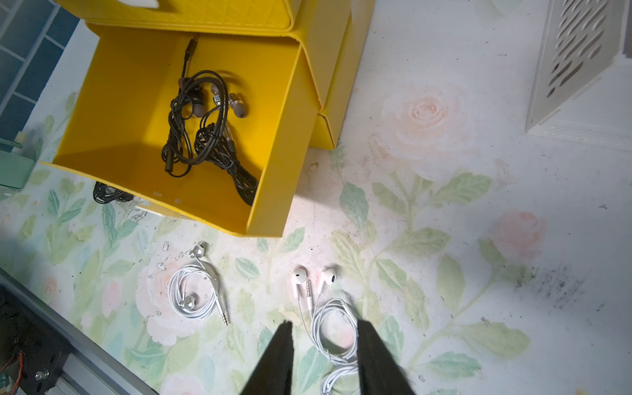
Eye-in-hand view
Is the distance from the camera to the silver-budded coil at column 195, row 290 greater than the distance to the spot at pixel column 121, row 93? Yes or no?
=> yes
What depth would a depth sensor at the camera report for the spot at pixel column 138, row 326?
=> roughly 28.8cm
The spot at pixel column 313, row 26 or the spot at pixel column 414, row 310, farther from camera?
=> the spot at pixel column 414, row 310
